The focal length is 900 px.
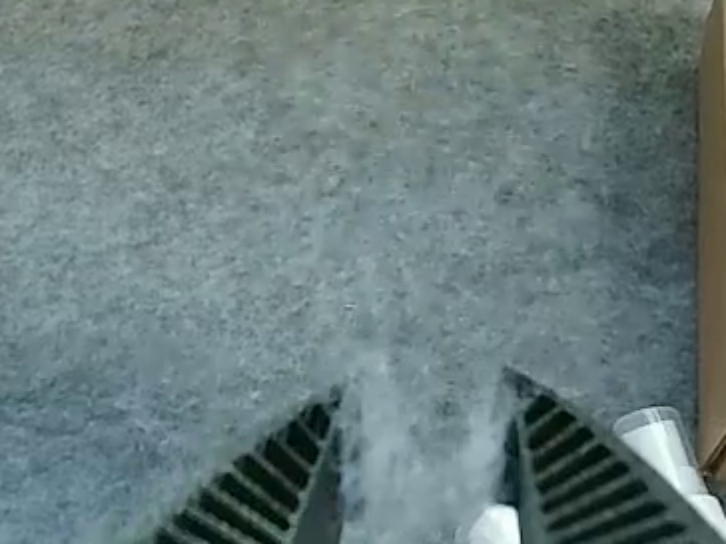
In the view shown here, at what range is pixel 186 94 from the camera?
31.0cm

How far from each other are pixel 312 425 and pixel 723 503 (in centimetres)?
14.6

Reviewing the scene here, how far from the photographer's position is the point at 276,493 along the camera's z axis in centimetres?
11.3

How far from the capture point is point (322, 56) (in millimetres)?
316

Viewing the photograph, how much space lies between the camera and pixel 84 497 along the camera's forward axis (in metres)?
0.237

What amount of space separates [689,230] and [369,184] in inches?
3.89

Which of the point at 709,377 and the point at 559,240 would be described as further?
the point at 559,240

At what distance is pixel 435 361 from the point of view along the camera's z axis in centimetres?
25.2

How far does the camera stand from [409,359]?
0.252m

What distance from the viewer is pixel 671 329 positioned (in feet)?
0.829

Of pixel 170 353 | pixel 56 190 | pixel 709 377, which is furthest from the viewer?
pixel 56 190

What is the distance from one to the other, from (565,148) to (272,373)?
0.391 feet

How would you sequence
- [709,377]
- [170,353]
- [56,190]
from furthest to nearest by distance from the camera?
[56,190]
[170,353]
[709,377]

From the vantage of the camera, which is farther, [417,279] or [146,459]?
[417,279]

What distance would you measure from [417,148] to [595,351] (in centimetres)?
8.9

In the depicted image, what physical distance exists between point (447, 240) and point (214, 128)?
89mm

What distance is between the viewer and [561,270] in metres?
0.265

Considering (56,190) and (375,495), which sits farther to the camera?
(56,190)

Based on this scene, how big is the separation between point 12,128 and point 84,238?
55 millimetres

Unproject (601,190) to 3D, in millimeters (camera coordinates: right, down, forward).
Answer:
(74, -26, 279)

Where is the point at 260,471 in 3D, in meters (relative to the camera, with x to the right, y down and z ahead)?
(-0.013, 0.025, 0.113)

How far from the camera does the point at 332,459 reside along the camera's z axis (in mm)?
120

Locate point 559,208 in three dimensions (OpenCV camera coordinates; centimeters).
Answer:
(6.1, -2.0, 27.6)
